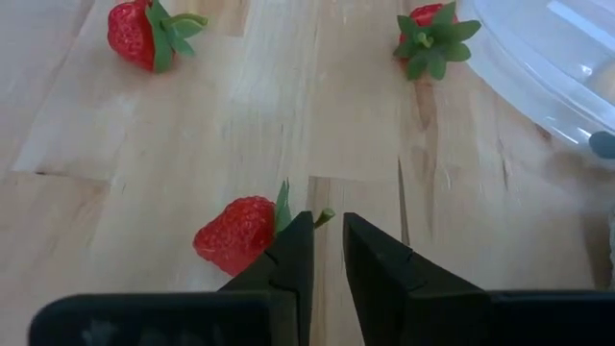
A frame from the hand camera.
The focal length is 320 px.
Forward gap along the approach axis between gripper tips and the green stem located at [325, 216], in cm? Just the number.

2.6

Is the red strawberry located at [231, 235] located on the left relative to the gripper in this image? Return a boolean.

true

